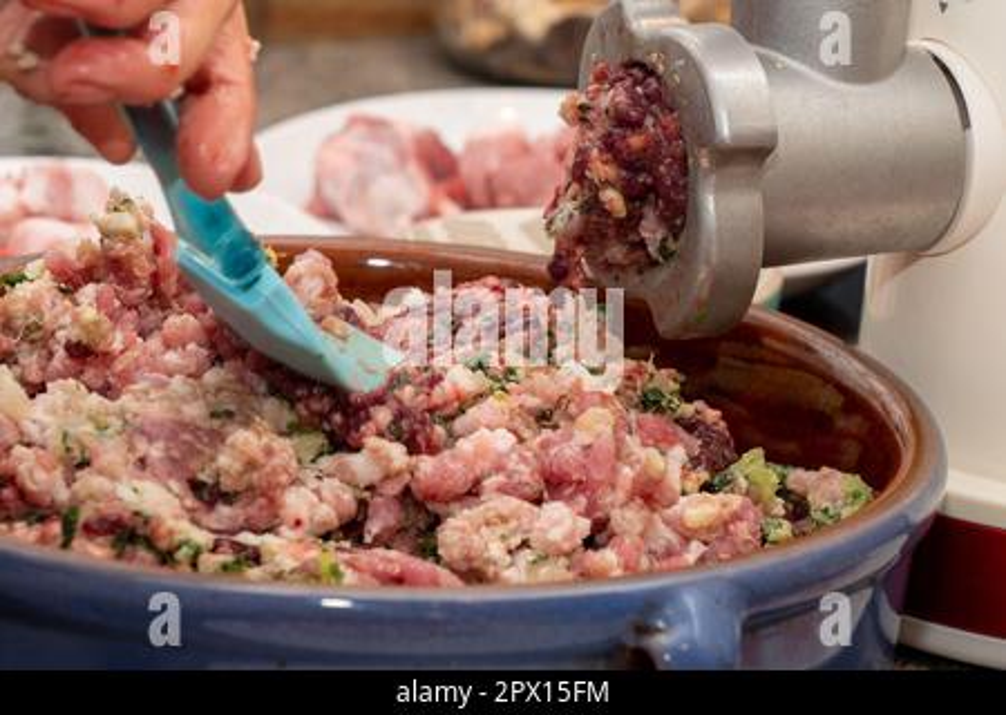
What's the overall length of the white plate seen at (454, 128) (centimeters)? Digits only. 28.1
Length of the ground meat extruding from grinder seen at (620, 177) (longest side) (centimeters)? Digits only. 5.7
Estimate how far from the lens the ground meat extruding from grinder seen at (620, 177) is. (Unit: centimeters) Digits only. 74.1
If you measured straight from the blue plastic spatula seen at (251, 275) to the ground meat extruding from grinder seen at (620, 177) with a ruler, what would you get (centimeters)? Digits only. 10.9
